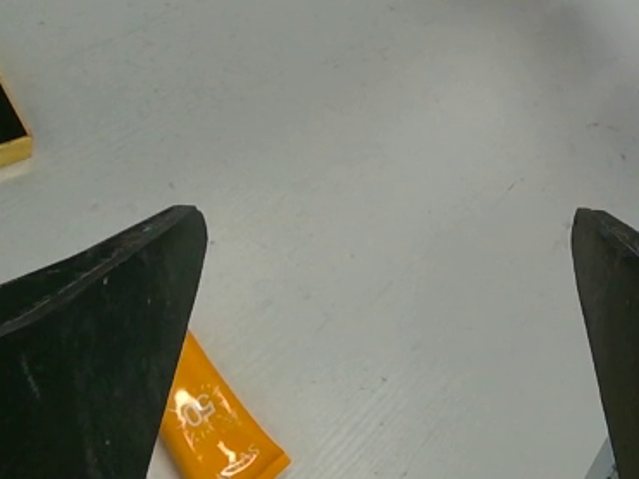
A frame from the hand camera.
(1) To get the orange tube centred in the shot as soon as possible, should the camera turn right or left?
Solution: left
(2) Suppose a camera move to centre the orange tube is too small. Which side of centre will the orange tube still be on, left or right?
Solution: left
